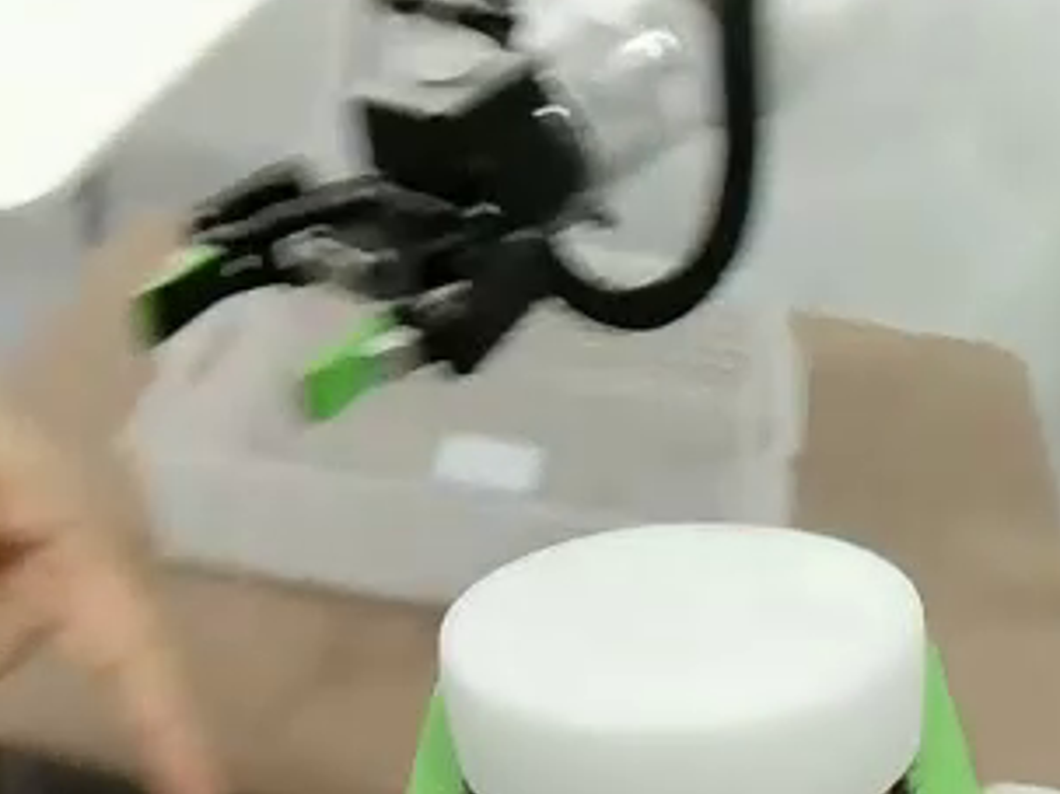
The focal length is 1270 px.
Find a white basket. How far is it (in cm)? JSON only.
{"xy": [589, 428], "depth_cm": 67.8}
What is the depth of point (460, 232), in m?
0.47
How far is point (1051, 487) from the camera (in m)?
0.70
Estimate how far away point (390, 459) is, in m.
0.64
